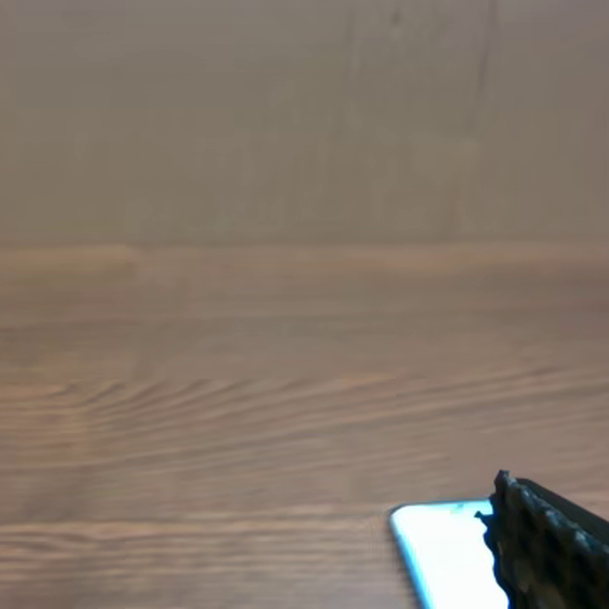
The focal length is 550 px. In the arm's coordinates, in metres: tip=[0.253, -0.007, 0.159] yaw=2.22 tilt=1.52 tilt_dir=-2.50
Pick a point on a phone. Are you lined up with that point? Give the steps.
Phone: at (438, 530)
Where the gripper would land if lowered straight down: below the picture
Gap right in the picture: about 0.109 m
Gap up in the picture: about 0.122 m
Picture right, in the arm's axes = (cos(yaw), sin(yaw)) = (cos(2.22), sin(2.22)) = (-0.605, 0.797)
Picture up, in the arm's axes = (-sin(yaw), cos(yaw)) = (-0.797, -0.605)
Move = gap right * picture right + gap up * picture up = 0.109 * (-0.605, 0.797) + 0.122 * (-0.797, -0.605) = (-0.163, 0.013) m
Goal = tip + move = (0.253, -0.007) + (-0.163, 0.013) = (0.090, 0.006) m
Distance to move = sqrt((-0.163)^2 + 0.013^2) = 0.164 m
Lined up (within 0.02 m)? 0.164 >= 0.02, so no
